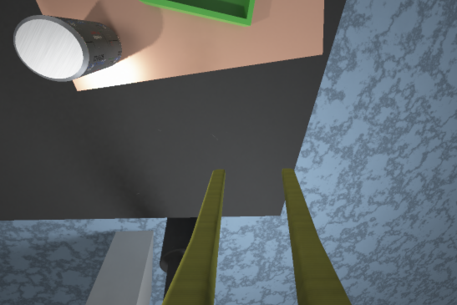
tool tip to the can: 250 millimetres
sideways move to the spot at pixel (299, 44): right by 90 millimetres
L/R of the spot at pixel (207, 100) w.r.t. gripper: left
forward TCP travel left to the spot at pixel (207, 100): 275 millimetres
